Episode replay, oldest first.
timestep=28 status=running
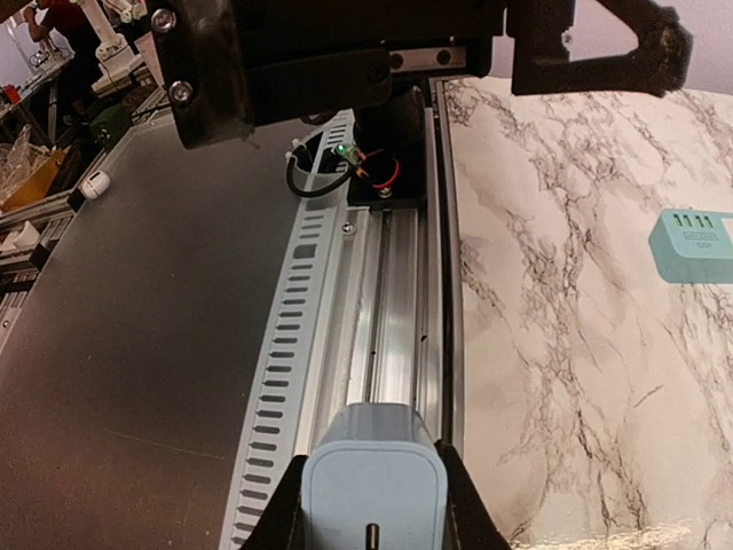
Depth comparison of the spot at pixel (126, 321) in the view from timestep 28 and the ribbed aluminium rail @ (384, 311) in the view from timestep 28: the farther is the spot at pixel (126, 321) in the view from timestep 28.
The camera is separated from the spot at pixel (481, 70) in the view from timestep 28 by 5.6 in.
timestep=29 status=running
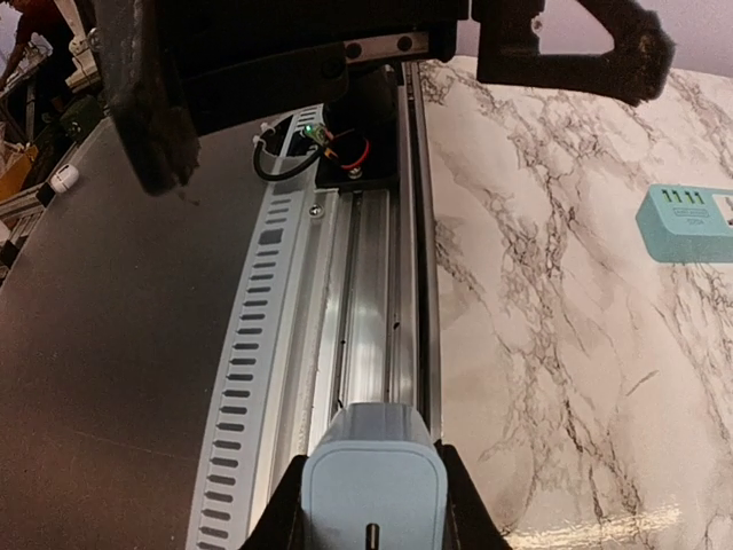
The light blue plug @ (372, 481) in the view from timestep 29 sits 2.6 in from the camera.
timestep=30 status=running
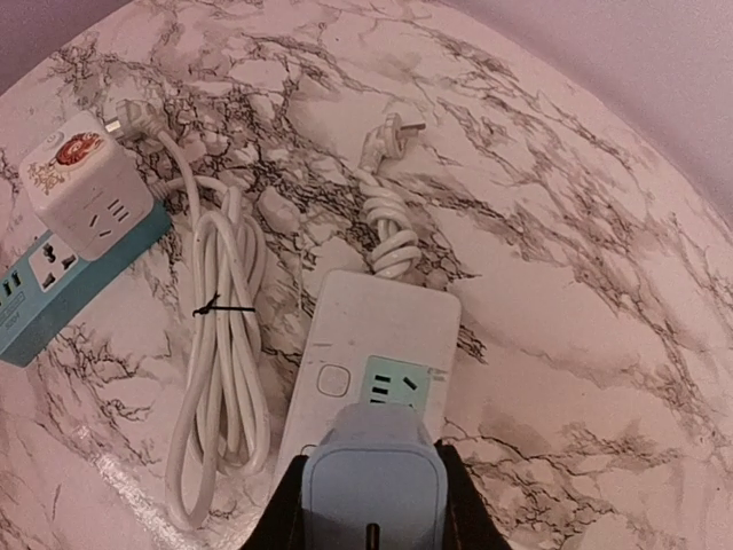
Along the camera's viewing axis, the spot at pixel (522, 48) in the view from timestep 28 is 4.6 in out.
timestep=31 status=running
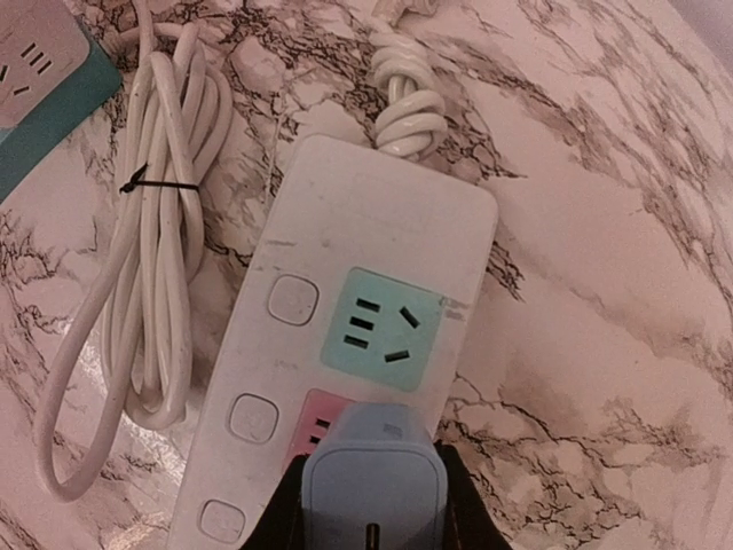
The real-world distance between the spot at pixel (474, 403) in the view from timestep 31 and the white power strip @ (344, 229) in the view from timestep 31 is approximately 3.6 in.
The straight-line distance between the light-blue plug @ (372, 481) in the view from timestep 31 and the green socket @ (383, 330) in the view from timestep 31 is 2.5 in.
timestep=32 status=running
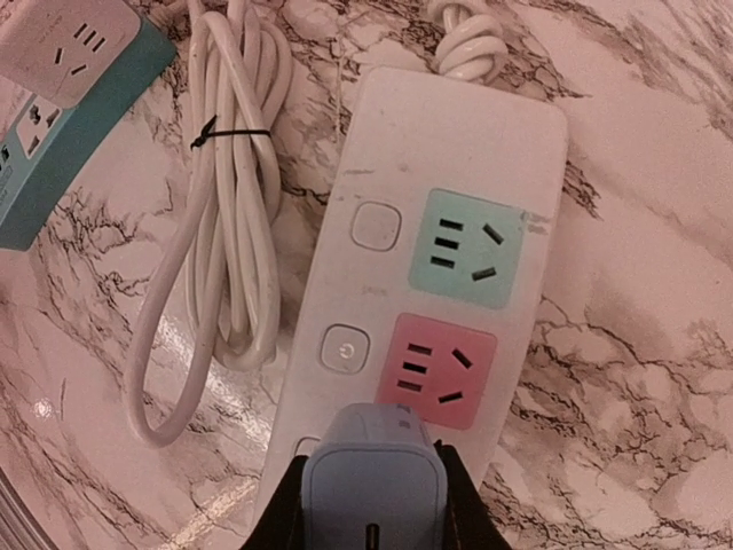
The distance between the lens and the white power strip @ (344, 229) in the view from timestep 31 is 5.2 in.
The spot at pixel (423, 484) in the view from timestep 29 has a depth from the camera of 2.6 in.
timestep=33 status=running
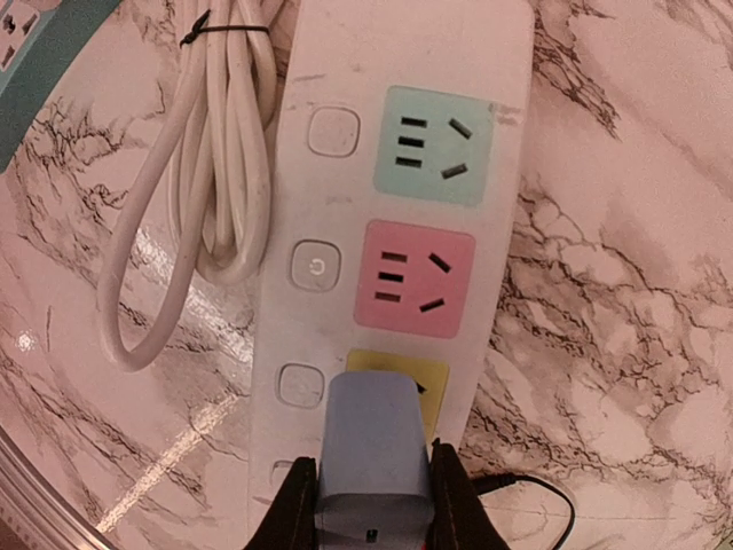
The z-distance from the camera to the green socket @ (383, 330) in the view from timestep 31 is 5.0 in.
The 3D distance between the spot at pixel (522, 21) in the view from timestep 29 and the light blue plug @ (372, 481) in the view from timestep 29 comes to 5.3 in.
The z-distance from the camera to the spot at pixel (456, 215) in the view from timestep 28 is 12.4 in.
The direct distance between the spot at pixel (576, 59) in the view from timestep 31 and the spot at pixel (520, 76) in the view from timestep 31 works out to 2.0 in.
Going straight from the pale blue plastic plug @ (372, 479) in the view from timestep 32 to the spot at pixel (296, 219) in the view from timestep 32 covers 4.6 in.
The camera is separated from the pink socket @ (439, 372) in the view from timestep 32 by 4.9 in.
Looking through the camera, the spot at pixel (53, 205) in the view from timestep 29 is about 17.3 in away.
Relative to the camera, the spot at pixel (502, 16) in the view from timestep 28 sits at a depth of 4.7 in.
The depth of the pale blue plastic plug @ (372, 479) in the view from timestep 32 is 2.7 in.
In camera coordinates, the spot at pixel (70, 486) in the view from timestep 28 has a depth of 9.0 in.
